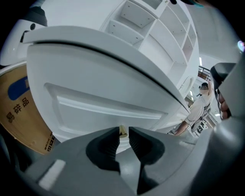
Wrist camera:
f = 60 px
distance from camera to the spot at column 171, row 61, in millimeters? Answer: Approximately 614 millimeters.
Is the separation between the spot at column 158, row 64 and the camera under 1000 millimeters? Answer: yep
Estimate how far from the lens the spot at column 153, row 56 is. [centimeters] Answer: Looks like 55.2 centimeters.
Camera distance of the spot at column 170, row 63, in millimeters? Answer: I'd estimate 629 millimeters.
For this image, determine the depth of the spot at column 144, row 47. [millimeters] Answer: 482 millimeters or so.
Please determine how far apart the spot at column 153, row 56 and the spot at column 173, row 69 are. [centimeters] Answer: 39.1 centimeters or so.
